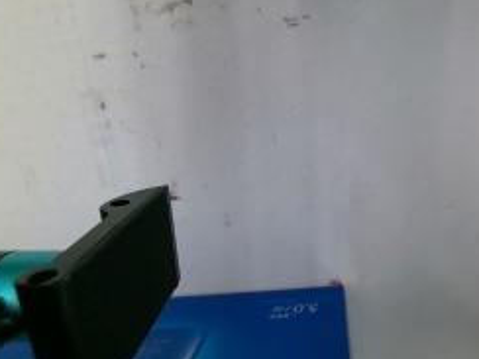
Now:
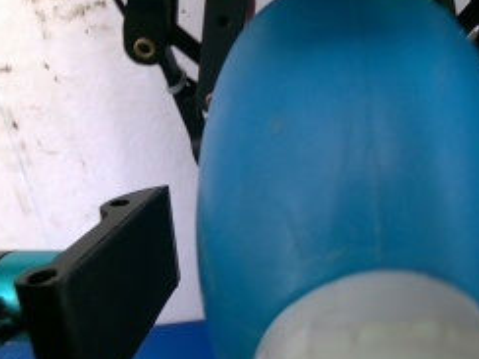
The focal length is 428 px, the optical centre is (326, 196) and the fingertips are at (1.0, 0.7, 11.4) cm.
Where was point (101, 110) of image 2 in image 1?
[178, 95]
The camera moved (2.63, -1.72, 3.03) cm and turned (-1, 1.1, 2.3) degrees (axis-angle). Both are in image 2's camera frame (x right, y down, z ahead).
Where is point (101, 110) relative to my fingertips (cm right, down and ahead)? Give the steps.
Same point in image 1: (178, 95)
Lens distortion: small
Corrected for the turn = (178, 95) rotated by (1, -1.1, -2.3) degrees = (164, 93)
Shift in x = 164 - 101 = 63 px
Pixels from centre = 164 - 326 = -162 px
Depth = (focal length * move right - pixels from centre * move ahead) / shift = (428 * 2.63 - (-162) * 3.03) / 63 = (1125.64 - (-490.86)) / 63 = 1616.5 / 63 = 25.7 cm
Right of the camera = (x - centre x) * depth / focal length = (101 - 326) * 25.7 / 428 = -13.5 cm
Down from the camera = (y - centre y) * depth / focal length = (110 - 196) * 25.7 / 428 = -5.2 cm
Offset = (right, down, depth) - fingertips = (-13.5, -5.2, 25.7) - (1.0, 0.7, 11.4) = (-14.5, -5.9, 14.3) cm
If I closed now, would that point be between the fingertips? no
